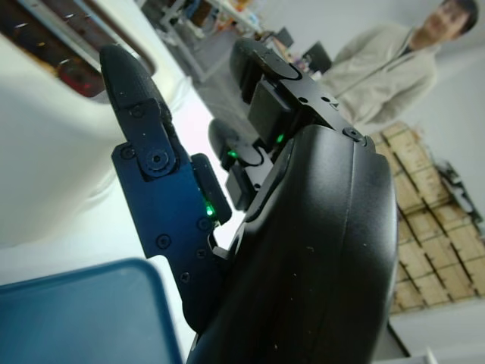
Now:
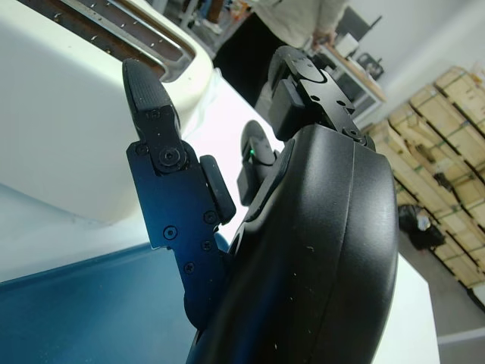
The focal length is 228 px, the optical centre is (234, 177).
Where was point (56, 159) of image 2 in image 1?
out of view
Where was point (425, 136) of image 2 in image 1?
hidden
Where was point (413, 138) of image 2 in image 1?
hidden
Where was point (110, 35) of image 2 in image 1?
[42, 28]
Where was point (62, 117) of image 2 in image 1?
out of view
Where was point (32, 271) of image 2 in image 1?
out of view
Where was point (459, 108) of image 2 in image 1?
[398, 158]
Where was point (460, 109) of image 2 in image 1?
[398, 159]
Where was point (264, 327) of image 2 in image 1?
on the gripper
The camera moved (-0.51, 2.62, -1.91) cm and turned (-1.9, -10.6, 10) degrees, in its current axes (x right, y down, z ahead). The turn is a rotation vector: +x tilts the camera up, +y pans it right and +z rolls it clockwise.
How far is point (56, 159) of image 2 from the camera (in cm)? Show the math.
Match in image 1: out of view, so can't triangulate
Estimated depth: about 16.4 cm
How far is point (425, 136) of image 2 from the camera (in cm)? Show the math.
Match in image 1: hidden, so can't triangulate
Estimated depth: about 238.2 cm
